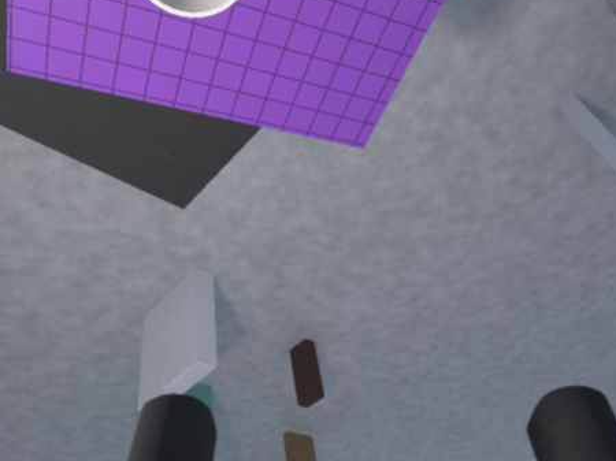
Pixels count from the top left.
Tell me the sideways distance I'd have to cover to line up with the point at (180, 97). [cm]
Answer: left 13.8
